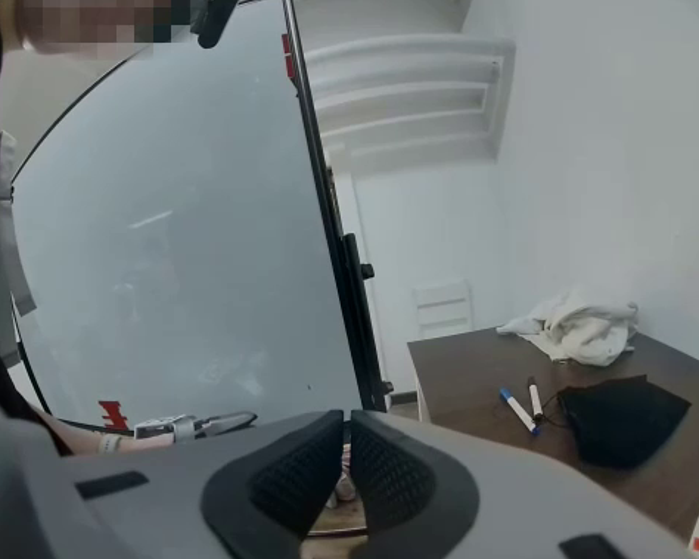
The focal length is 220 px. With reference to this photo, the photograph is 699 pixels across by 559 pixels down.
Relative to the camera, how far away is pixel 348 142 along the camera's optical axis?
52.83 inches

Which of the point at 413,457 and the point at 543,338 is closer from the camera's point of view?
the point at 413,457

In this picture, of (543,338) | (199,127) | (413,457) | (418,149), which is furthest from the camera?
(418,149)

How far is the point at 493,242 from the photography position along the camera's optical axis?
128.8cm

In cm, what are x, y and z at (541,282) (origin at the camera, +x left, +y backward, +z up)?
(-102.8, -97.4, 0.9)

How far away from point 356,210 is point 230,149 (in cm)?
111.9

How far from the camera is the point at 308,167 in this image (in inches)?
12.41

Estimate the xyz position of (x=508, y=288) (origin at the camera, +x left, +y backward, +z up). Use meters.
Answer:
(-1.049, -1.292, -0.038)

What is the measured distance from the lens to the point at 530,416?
31.7 centimetres

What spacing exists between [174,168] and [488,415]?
0.758 metres

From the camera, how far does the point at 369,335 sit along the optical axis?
1.076ft

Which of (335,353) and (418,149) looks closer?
(335,353)

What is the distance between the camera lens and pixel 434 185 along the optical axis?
1.315 metres

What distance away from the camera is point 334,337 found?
1.111ft

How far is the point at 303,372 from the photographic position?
342 millimetres

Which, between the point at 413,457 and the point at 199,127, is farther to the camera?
the point at 199,127

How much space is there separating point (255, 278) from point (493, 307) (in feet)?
4.881

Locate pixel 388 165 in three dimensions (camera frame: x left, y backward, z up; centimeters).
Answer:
(-24.3, -133.8, 72.1)

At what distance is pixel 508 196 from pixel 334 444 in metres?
1.601

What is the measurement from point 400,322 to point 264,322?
3.866 ft

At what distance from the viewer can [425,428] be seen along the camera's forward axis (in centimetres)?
7.9

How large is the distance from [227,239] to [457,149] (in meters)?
1.516

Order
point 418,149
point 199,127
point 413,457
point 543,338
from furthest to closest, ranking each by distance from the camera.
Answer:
point 418,149 → point 543,338 → point 199,127 → point 413,457
